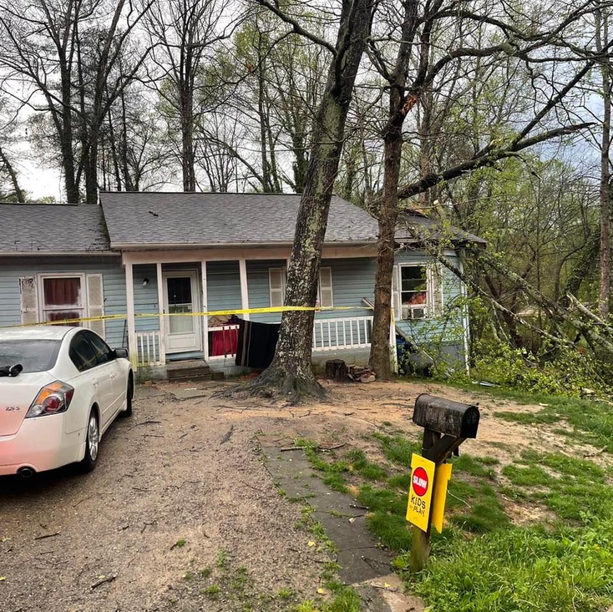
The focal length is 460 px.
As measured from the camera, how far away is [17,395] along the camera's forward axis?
11.9ft

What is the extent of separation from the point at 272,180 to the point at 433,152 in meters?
12.8

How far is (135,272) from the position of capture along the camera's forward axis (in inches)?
448

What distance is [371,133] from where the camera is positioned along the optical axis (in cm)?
909

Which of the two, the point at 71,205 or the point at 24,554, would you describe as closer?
the point at 24,554

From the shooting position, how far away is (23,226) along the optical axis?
36.8ft

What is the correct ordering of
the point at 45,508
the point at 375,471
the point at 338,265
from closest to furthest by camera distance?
the point at 45,508, the point at 375,471, the point at 338,265

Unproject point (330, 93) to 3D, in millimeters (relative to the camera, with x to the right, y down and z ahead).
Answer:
(408, -3619, 7898)

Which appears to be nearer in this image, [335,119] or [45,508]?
[45,508]

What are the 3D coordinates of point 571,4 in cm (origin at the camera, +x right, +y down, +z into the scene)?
(449, -512, 788)

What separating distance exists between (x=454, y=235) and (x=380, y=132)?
3877mm

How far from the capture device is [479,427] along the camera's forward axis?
621cm

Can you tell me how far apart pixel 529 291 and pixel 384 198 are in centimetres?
469

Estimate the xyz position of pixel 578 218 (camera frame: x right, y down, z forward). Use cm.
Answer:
(1040, -334, 1772)

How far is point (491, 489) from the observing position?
4082 mm

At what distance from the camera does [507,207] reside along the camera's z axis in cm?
1619

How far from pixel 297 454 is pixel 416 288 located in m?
9.56

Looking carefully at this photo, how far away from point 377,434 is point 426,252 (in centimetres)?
629

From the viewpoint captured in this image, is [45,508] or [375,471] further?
[375,471]

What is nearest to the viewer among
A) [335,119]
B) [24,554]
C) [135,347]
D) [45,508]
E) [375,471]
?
[24,554]

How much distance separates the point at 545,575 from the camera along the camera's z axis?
8.17ft

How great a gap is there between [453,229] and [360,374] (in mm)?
6090

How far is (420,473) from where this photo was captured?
273 centimetres
